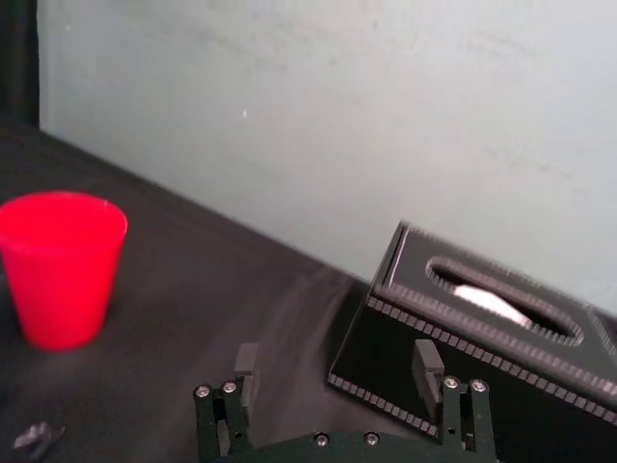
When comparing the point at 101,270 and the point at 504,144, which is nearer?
the point at 101,270

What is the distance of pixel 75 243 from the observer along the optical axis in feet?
0.825

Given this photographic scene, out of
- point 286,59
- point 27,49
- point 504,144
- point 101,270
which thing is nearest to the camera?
point 101,270

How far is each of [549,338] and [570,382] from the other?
37mm

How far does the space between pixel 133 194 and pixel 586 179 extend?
643mm

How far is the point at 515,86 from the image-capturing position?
0.560 metres

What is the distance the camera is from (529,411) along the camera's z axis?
0.230m

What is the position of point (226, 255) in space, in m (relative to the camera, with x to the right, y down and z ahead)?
(-0.086, 0.018, 0.381)

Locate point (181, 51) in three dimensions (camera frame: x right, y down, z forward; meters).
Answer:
(-0.239, -0.341, 0.691)

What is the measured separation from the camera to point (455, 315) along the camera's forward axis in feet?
0.766

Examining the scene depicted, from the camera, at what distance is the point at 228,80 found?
68.5cm

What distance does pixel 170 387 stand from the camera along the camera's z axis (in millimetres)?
239

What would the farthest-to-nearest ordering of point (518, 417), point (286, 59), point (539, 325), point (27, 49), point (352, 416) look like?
1. point (27, 49)
2. point (286, 59)
3. point (539, 325)
4. point (352, 416)
5. point (518, 417)

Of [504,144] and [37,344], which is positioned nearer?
[37,344]

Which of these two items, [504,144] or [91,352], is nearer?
[91,352]

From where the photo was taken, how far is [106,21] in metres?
0.713

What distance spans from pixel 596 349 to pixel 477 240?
0.422 m

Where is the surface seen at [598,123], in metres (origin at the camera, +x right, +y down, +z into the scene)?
(0.417, -0.166, 0.548)

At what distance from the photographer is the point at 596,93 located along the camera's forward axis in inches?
21.07

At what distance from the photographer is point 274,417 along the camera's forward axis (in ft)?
0.802

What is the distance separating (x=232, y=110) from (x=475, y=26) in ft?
1.385

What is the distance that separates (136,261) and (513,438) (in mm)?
315

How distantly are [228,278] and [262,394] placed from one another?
0.124 metres
